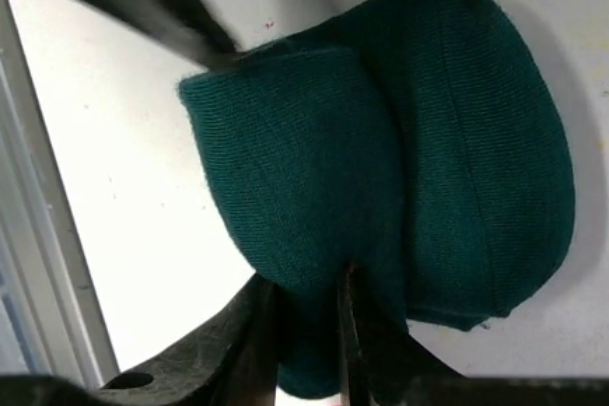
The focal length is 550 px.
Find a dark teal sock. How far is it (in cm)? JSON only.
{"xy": [388, 137], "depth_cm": 13.0}
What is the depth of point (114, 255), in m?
0.238
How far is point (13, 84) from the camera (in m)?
0.229
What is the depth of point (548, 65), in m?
0.122
